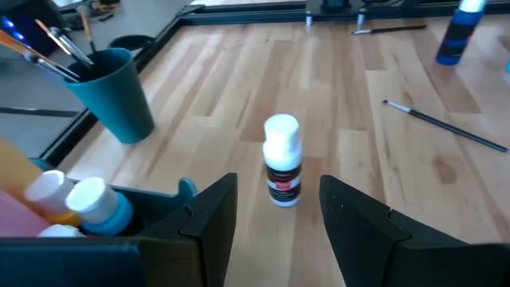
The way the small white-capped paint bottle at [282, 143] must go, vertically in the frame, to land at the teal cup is up.
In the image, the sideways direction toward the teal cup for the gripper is left.
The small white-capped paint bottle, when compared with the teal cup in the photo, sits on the right.
